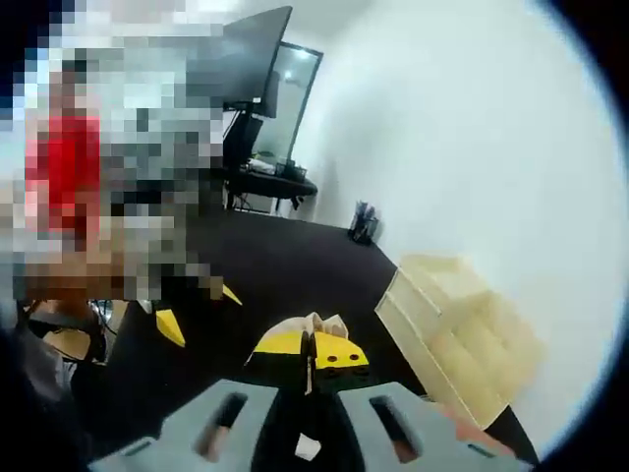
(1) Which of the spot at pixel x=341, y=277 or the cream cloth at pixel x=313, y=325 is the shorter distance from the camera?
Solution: the cream cloth at pixel x=313, y=325
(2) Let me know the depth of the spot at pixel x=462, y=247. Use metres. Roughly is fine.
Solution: 0.43 m
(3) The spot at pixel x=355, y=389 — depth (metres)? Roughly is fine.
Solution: 0.05 m
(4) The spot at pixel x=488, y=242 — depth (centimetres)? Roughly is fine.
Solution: 35 cm
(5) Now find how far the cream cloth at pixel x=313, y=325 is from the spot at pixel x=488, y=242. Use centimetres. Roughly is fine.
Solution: 47 cm
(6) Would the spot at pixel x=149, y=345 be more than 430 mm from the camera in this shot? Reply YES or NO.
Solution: NO
